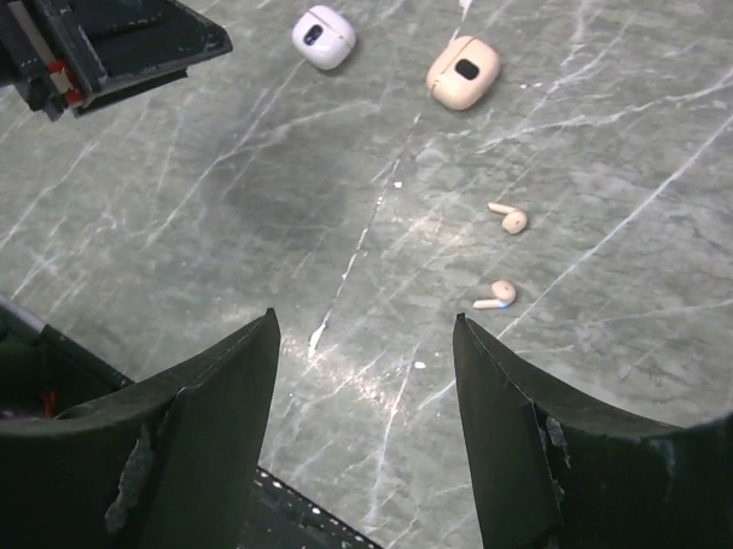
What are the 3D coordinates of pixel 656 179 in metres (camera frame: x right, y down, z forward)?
(0.201, -0.066, 0.321)

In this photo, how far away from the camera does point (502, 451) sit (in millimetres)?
87

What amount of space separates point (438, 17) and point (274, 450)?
14.94 inches

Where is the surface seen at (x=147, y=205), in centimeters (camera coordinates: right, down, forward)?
(-20.9, -6.6, 45.8)

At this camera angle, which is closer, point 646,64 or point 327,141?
point 646,64

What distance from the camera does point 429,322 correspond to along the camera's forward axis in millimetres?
359

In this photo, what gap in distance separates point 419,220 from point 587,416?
0.306 m

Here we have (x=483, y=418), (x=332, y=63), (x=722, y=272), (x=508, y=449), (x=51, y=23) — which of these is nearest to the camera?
(x=508, y=449)

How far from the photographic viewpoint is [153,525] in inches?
2.85

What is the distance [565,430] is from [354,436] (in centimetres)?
32.4

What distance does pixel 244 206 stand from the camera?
1.389ft

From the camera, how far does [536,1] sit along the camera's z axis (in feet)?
1.185

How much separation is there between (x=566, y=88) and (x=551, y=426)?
34.5 cm

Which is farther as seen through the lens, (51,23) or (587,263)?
(587,263)

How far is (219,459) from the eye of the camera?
98 millimetres

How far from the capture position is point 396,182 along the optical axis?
0.381 m

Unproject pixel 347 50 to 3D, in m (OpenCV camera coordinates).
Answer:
(-0.016, -0.189, 0.396)

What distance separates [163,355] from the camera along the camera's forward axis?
43.2 centimetres

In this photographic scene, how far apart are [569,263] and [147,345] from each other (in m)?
0.367

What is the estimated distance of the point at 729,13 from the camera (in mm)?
318

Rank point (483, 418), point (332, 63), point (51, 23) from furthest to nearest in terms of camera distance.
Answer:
1. point (332, 63)
2. point (51, 23)
3. point (483, 418)

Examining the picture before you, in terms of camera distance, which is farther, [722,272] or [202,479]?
[722,272]
